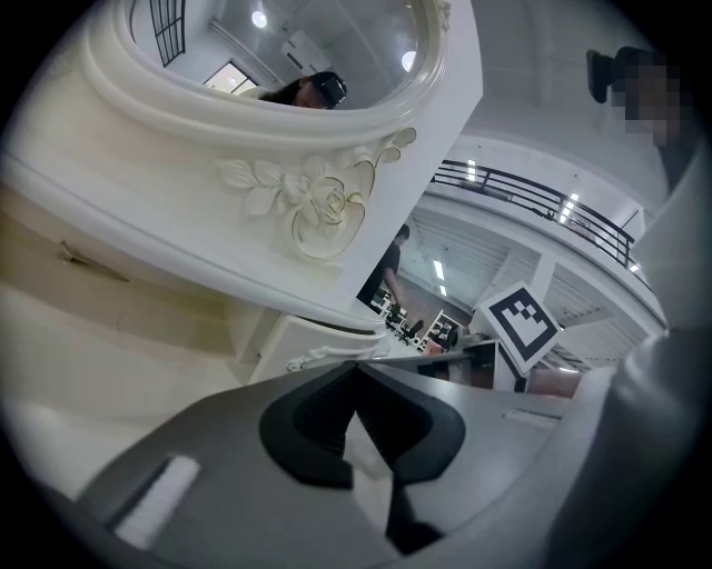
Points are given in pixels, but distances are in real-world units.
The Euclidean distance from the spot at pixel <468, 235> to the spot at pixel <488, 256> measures 0.67 metres.
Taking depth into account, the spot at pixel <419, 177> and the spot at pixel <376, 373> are 0.50 metres apart.
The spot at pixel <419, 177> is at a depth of 0.41 metres.
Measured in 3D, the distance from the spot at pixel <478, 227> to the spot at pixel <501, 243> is 0.46 metres.
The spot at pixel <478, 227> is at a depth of 2.06 metres.
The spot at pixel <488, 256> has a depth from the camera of 2.67 metres.
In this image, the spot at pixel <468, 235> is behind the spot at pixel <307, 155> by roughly 2.34 metres.
